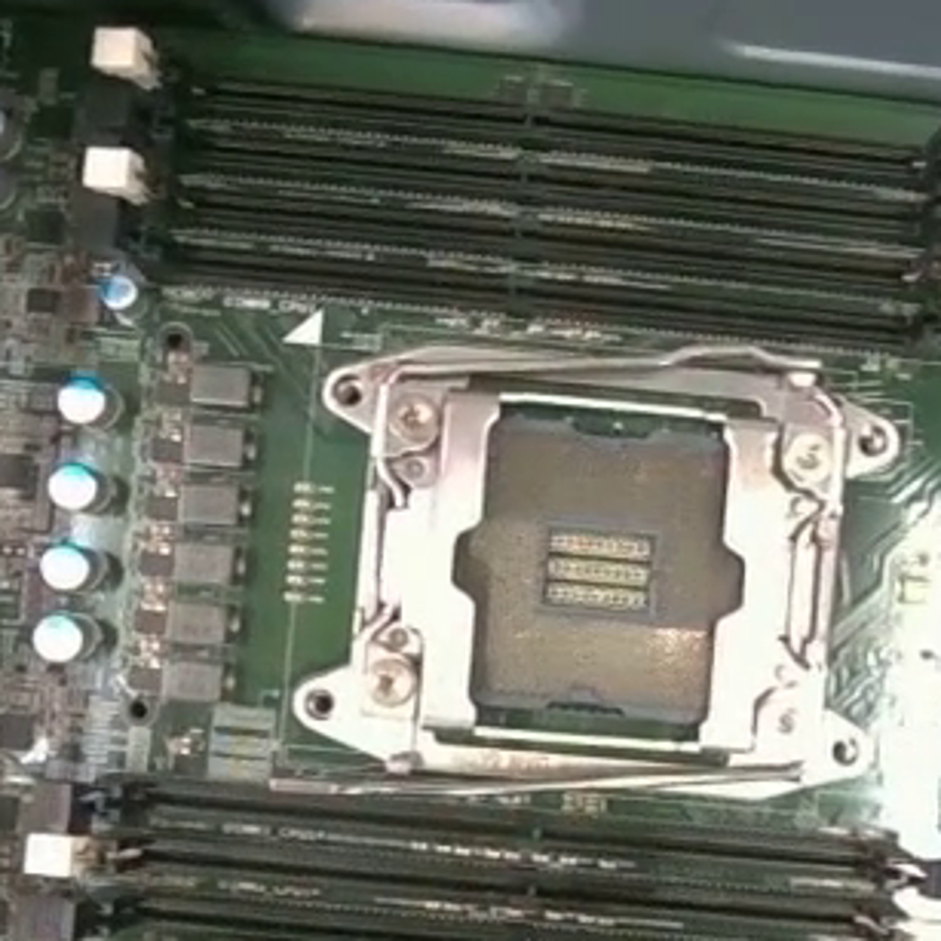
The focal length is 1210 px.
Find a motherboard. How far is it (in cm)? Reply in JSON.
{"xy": [470, 559], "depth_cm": 21.6}
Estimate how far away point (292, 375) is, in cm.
21.9
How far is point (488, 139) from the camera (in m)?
0.22
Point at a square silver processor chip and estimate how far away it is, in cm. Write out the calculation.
Location: (599, 550)
Endpoints: (593, 785), (602, 359)
Size in pixels = √((602 − 593)² + (785 − 359)²) = 426 px
Actual size ≈ 7.7 cm
Distance from the camera = focal length × actual size / size in pixels = 1210 × 7.7 / 426 = 21.9 cm
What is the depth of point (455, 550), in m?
0.21
